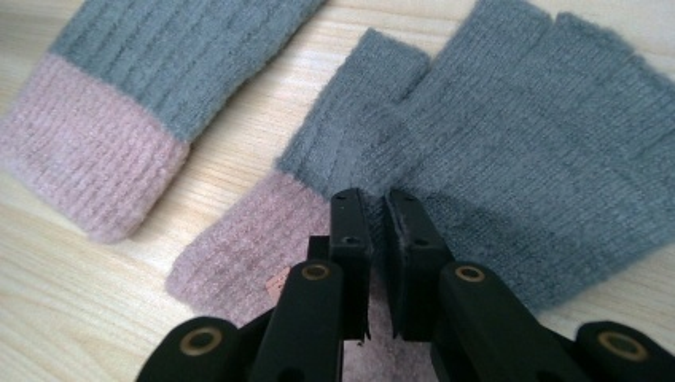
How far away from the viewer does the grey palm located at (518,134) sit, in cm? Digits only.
9.1
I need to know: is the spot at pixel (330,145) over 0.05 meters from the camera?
yes
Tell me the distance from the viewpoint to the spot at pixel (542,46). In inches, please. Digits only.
3.7
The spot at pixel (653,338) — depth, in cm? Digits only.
9.2
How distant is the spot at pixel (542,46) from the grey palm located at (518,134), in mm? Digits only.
26
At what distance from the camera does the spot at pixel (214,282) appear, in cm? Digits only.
10.2
